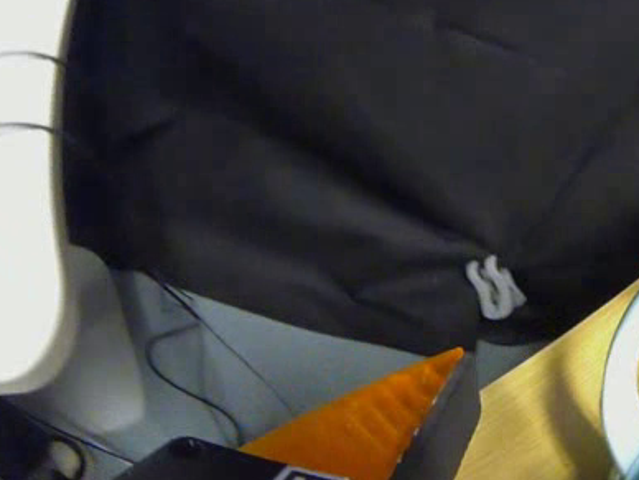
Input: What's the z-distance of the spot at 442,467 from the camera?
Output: Relative to the camera, the spot at 442,467 sits at a depth of 117 millimeters.
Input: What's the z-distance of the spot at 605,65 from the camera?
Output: Relative to the camera, the spot at 605,65 sits at a depth of 545 millimeters.
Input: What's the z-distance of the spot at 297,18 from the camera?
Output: Relative to the camera, the spot at 297,18 sits at a depth of 638 millimeters.
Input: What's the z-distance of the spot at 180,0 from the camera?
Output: Relative to the camera, the spot at 180,0 sits at a depth of 665 millimeters.
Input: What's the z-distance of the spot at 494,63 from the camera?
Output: Relative to the camera, the spot at 494,63 sits at a depth of 598 millimeters.
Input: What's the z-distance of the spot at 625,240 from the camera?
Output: Relative to the camera, the spot at 625,240 sits at a depth of 701 millimeters.
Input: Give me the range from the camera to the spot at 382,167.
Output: From the lens, the spot at 382,167 is about 789 millimeters away.
